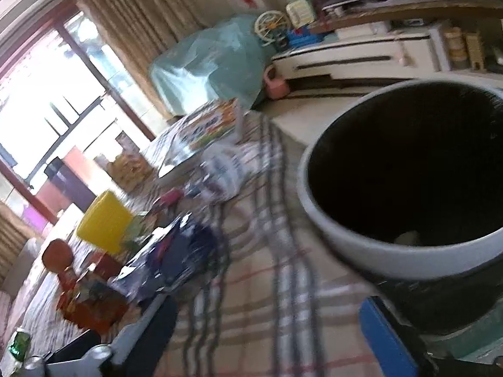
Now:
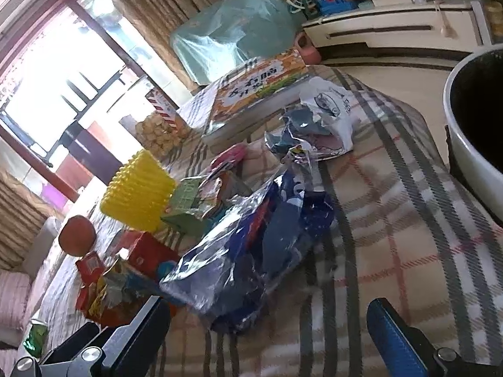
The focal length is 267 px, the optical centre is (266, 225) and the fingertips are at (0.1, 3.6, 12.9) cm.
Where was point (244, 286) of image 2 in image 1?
[156, 284]
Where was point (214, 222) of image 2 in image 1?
[144, 245]
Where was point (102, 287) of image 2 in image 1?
[76, 291]
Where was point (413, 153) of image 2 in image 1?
[267, 197]
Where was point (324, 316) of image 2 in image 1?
[204, 305]
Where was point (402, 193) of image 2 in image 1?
[255, 226]
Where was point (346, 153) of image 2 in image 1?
[232, 197]
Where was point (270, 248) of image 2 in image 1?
[171, 261]
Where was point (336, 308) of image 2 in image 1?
[211, 301]
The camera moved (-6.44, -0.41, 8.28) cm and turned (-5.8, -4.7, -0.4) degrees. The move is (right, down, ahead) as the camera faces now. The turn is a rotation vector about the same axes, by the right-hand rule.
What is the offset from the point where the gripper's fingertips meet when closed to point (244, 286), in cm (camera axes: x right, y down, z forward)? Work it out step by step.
In image 1: (156, 284)
Lens distortion: too large to triangulate
Depth by eye ~ 13.6 cm
Right of the camera = (x - centre x) * depth / focal length = (244 - 266) * 13.6 / 267 = -1.1 cm
Down from the camera = (y - centre y) * depth / focal length = (286 - 225) * 13.6 / 267 = 3.1 cm
From the fingertips = (right, down, depth) - fingertips = (-1.1, 3.1, 13.6) - (0.1, 3.6, 12.9) = (-1.2, -0.5, 0.7) cm
If I closed now, would that point be between the fingertips? maybe
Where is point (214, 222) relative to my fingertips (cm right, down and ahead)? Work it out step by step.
In image 1: (144, 245)
Lens distortion: too large to triangulate
Depth by eye ~ 19.4 cm
Right of the camera = (x - centre x) * depth / focal length = (214 - 266) * 19.4 / 267 = -3.8 cm
Down from the camera = (y - centre y) * depth / focal length = (222 - 225) * 19.4 / 267 = -0.2 cm
From the fingertips = (right, down, depth) - fingertips = (-3.8, -0.2, 19.4) - (0.1, 3.6, 12.9) = (-3.9, -3.8, 6.5) cm
If I closed now, would that point be between the fingertips? no
